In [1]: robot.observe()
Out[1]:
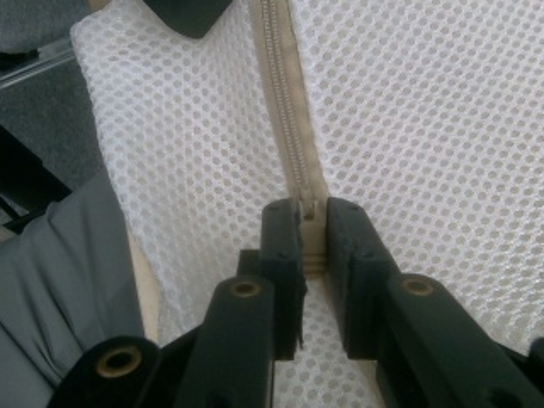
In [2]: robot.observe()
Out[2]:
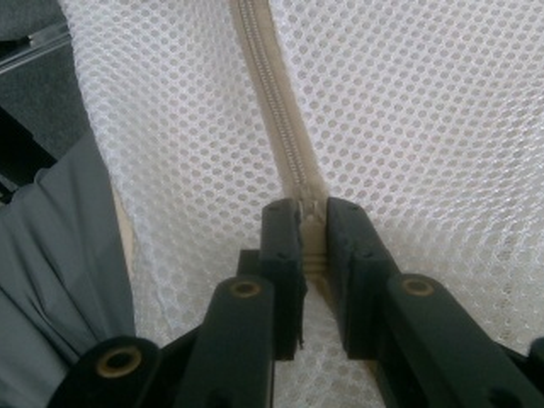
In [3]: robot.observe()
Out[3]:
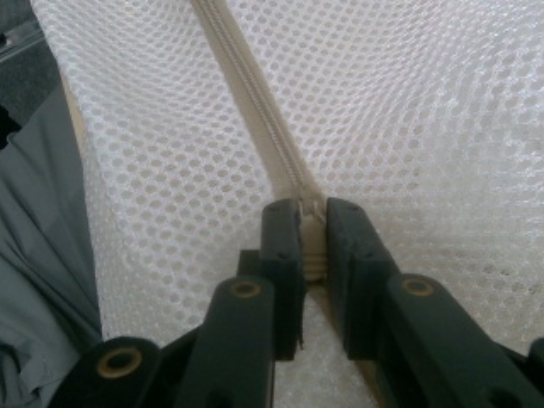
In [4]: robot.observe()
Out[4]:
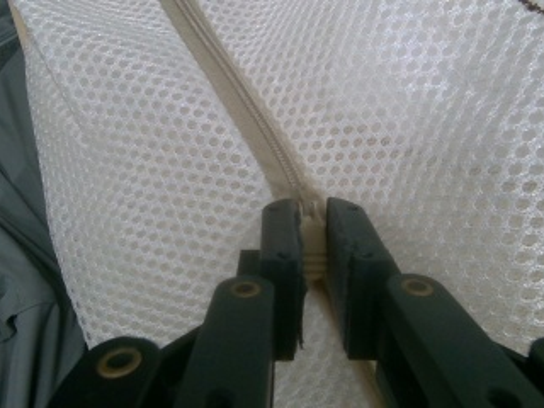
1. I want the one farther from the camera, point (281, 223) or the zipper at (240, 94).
zipper at (240, 94)
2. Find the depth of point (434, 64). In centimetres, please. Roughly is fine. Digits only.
11
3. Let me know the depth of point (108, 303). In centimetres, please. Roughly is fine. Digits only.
10
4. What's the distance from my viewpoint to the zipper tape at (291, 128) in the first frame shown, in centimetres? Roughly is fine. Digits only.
11
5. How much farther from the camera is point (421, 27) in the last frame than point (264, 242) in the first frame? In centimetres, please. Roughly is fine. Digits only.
3
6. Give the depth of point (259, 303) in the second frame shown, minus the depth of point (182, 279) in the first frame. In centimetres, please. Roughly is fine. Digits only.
-4
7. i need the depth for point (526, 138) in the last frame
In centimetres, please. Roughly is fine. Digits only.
10
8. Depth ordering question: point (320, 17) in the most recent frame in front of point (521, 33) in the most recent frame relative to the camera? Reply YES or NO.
NO
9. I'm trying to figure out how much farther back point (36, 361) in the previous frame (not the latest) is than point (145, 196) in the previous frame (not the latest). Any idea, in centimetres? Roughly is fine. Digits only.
10
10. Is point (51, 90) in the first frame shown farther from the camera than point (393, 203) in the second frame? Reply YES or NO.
YES
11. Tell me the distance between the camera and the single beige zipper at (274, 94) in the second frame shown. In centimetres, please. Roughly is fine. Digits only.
11
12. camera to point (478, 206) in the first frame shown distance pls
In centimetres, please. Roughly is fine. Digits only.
10
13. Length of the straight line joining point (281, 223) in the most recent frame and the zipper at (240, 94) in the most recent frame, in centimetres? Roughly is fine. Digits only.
5
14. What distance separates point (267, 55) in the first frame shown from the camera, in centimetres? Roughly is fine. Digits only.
11
